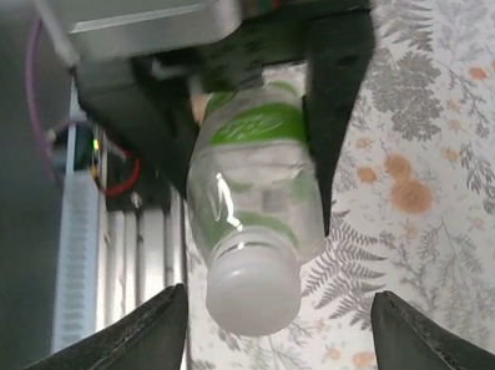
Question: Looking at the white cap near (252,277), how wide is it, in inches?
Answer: Around 1.2 inches.

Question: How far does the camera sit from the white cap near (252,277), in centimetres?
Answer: Around 16.1 centimetres.

